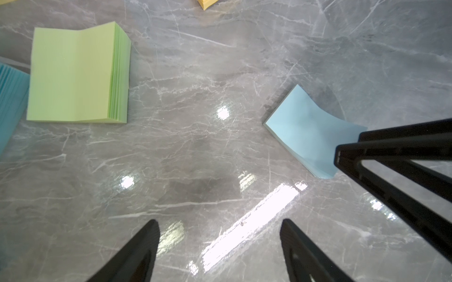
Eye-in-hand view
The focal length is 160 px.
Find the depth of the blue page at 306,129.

160 millimeters, roughly.

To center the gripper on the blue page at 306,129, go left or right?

Right for the blue page at 306,129.

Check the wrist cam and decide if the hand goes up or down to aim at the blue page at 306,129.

I'd say up.

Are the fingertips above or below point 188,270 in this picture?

In the picture, the fingertips are above point 188,270.

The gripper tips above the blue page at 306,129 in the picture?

No.

